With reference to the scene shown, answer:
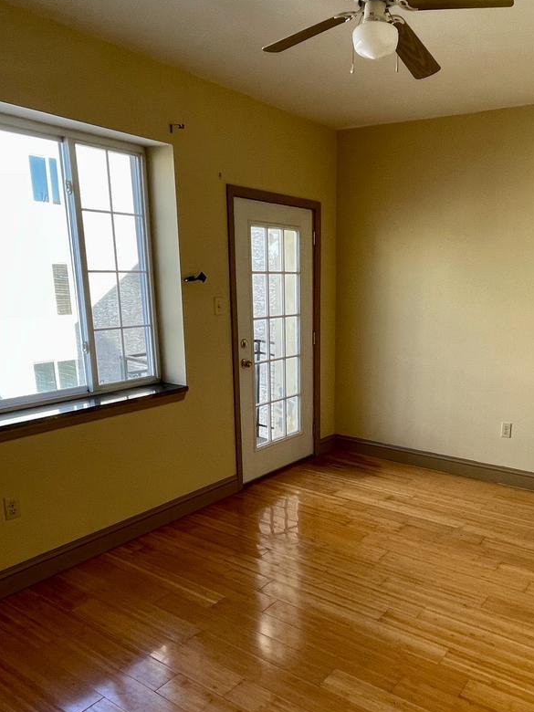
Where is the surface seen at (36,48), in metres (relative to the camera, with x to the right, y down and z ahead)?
(-1.00, -1.36, 2.85)

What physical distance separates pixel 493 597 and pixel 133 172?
3113 millimetres

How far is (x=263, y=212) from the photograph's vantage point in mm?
4063

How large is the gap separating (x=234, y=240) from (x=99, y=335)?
42.7 inches

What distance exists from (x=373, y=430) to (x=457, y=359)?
1.02m

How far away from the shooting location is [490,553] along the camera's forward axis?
293cm

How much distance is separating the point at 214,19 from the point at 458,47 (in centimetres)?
117

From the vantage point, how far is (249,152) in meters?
3.90

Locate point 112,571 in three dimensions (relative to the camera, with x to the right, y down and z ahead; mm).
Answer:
(-808, 1187, 3004)

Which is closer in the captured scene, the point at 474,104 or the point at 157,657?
the point at 157,657

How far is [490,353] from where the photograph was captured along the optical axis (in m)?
3.95

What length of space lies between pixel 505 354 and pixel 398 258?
1.16m

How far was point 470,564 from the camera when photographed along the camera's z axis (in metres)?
2.83

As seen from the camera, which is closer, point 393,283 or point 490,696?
point 490,696

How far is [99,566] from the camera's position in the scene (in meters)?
3.07

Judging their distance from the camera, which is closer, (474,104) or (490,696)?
(490,696)

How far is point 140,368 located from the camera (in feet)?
11.8

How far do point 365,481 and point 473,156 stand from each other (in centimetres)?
253

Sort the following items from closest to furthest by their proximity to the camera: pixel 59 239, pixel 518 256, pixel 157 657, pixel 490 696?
1. pixel 490 696
2. pixel 157 657
3. pixel 59 239
4. pixel 518 256

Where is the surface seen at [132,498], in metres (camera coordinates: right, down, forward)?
(-0.78, 0.88, 3.37)

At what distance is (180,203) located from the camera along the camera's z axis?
348 cm

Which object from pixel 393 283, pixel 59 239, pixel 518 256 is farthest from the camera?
pixel 393 283

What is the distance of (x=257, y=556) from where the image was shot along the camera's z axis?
3.07 meters
